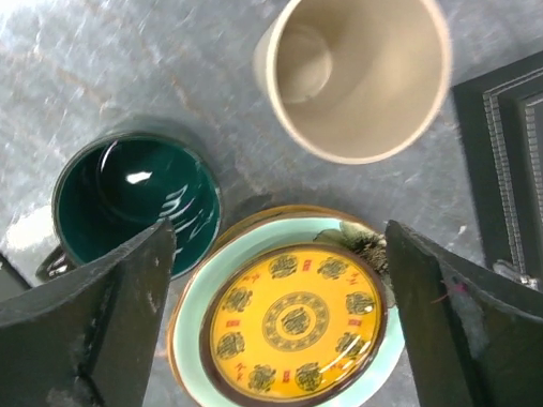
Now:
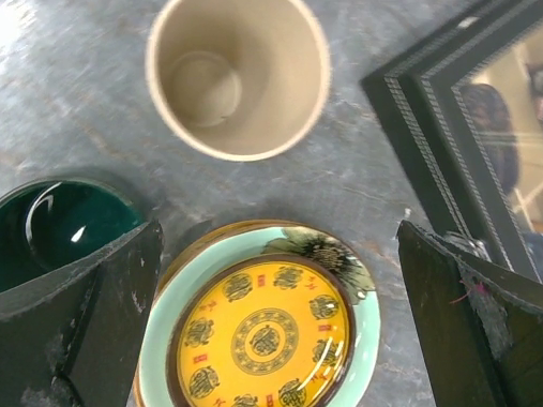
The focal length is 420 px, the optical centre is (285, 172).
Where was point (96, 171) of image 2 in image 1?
[174, 124]
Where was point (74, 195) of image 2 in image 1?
[150, 144]
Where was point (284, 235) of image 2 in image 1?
[340, 227]
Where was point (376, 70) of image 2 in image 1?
[471, 79]
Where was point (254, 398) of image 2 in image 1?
[272, 371]
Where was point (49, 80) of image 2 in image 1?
[148, 25]
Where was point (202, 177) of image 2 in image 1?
[273, 151]
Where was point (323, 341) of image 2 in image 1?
[350, 334]
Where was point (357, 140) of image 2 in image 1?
[431, 148]
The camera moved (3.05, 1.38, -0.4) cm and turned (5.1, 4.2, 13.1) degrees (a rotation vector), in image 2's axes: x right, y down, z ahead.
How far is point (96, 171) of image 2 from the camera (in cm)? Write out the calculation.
Match in image 1: (174, 124)
Lens distortion: small
Without the rotation = (174, 124) rotated by (-5.1, -4.2, -13.1) degrees = (137, 191)
Parallax in x = 137 - 96 = 41 px
Pixels from centre = 137 - 285 = -148 px
Depth = (focal length * move right - pixels from centre * move ahead) / parallax = (420 * 3.05 - (-148) * (-0.4)) / 41 = (1281 - 59.2) / 41 = 1221.8 / 41 = 29.8 cm
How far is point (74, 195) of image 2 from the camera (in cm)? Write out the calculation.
Match in image 1: (150, 144)
Lens distortion: small
Without the rotation = (150, 144) rotated by (-5.1, -4.2, -13.1) degrees = (117, 217)
Parallax in x = 117 - 74 = 43 px
Pixels from centre = 117 - 285 = -168 px
Depth = (focal length * move right - pixels from centre * move ahead) / parallax = (420 * 3.05 - (-168) * (-0.4)) / 43 = (1281 - 67.2) / 43 = 1213.8 / 43 = 28.2 cm
